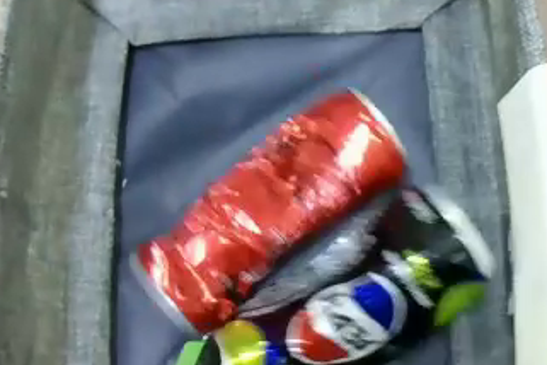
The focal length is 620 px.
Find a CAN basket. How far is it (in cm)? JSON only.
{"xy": [33, 135], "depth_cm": 26.7}
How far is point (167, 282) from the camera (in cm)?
25.3
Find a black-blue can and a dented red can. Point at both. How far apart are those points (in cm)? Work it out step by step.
Black-blue can: pixel (356, 323), depth ~ 25.1 cm
Dented red can: pixel (271, 212), depth ~ 25.5 cm
Difference across the image ~ 5.8 cm
Depth difference = 25.5 - 25.1 = 0.4 cm
Distance = sqrt(difference across the image**2 + depth difference**2) = sqrt(5.8**2 + 0.4**2) = 5.8 cm
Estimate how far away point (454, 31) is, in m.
0.303
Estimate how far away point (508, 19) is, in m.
0.248
